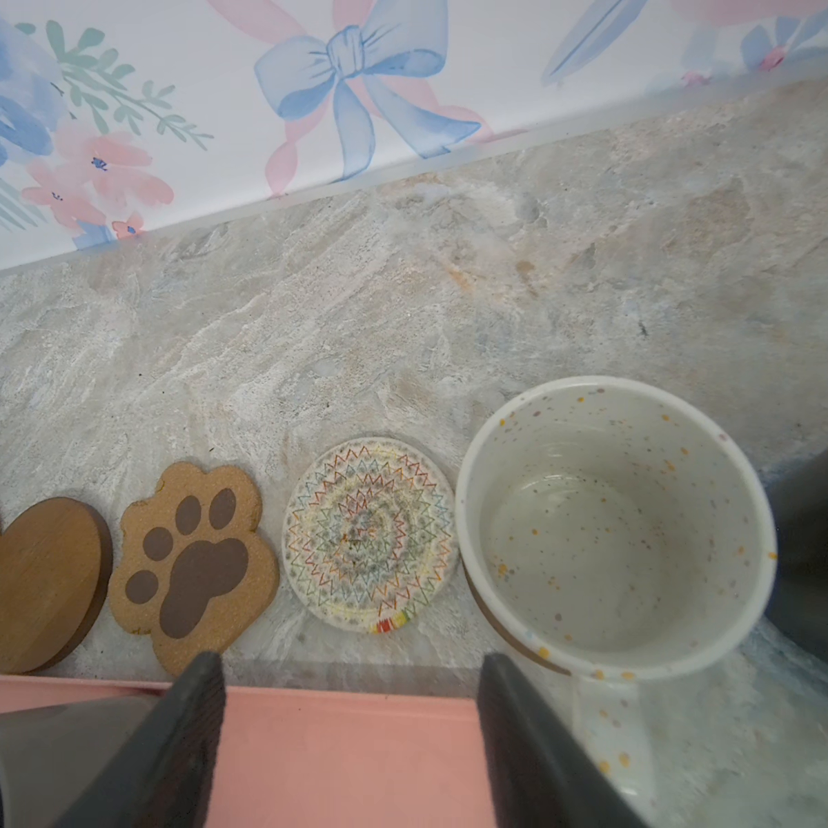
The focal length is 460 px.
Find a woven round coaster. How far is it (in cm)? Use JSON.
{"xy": [368, 519], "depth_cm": 27.2}
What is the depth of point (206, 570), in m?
0.291
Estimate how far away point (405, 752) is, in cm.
22.6
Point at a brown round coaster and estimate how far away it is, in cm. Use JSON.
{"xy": [42, 588], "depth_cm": 31.9}
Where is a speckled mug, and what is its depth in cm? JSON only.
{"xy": [617, 533], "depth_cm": 22.1}
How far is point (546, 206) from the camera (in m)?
0.323
